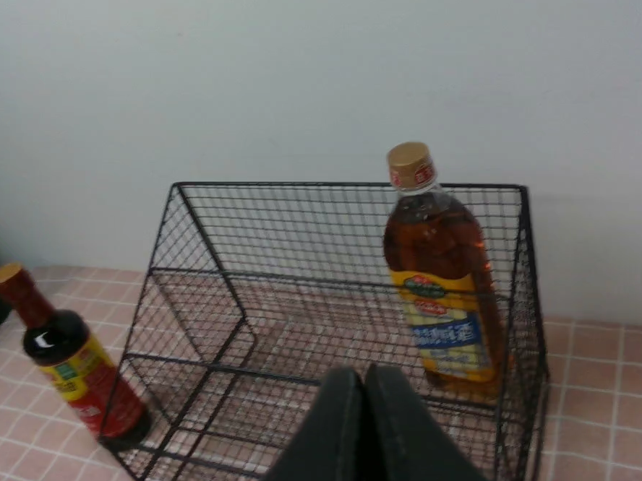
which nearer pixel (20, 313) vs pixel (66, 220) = pixel (20, 313)
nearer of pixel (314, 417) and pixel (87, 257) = pixel (314, 417)
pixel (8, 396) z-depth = 88.8 cm
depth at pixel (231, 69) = 67.6 cm
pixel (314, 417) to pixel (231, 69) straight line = 62.1 cm
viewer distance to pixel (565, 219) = 63.8 cm
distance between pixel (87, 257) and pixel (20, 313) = 42.1 cm
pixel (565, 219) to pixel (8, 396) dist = 73.8 cm
